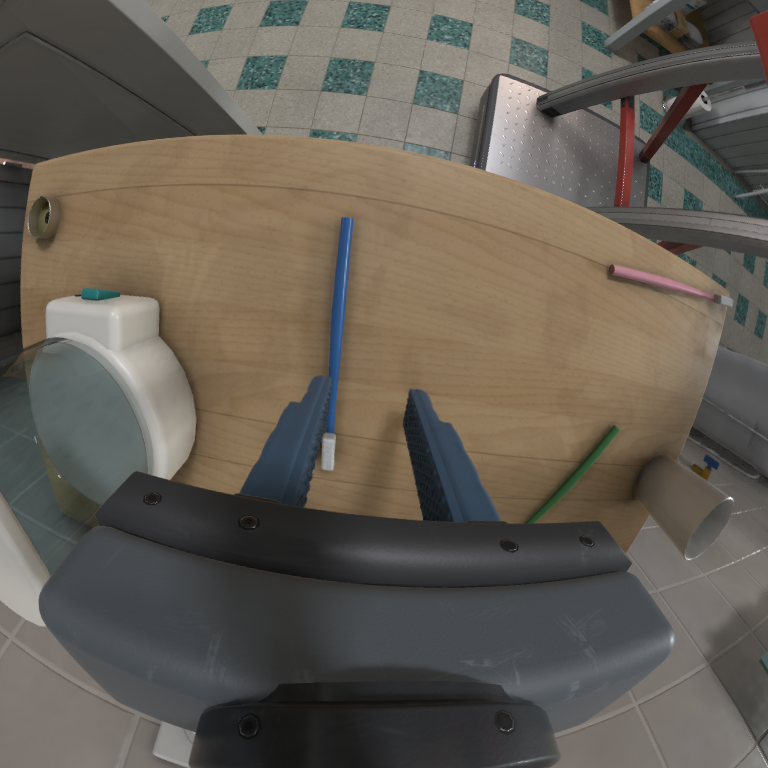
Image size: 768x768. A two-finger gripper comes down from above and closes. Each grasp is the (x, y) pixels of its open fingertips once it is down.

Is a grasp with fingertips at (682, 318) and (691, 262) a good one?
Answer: Yes

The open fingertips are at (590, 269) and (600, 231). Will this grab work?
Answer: No

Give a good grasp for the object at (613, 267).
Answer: [[673, 302], [677, 270]]

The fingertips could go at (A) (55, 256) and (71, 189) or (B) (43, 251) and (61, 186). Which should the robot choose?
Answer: B

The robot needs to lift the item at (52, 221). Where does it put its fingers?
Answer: [[42, 250], [54, 185]]

